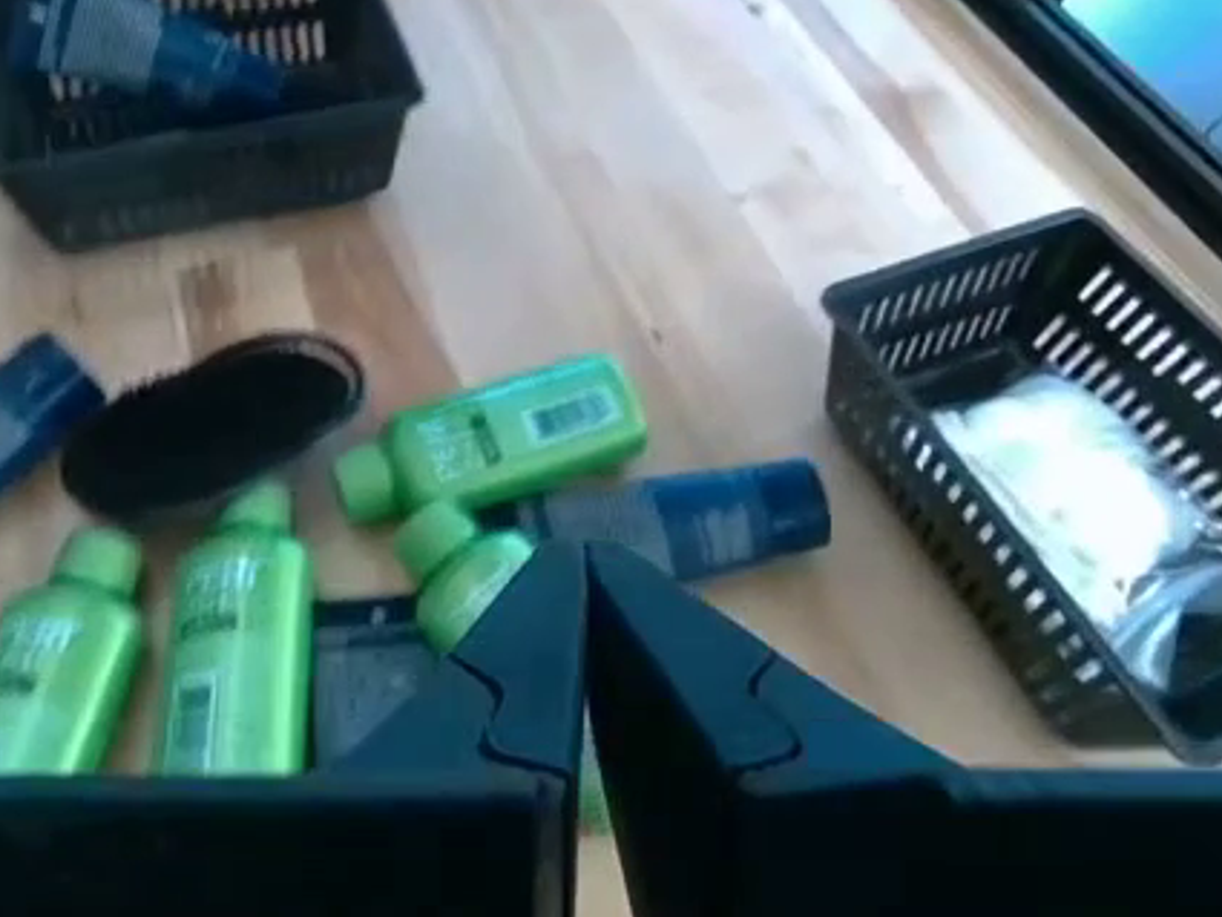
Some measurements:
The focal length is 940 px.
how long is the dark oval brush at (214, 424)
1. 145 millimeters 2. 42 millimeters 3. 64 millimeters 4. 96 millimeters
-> 4.
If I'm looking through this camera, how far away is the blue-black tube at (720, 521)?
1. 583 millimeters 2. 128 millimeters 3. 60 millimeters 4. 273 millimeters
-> 4.
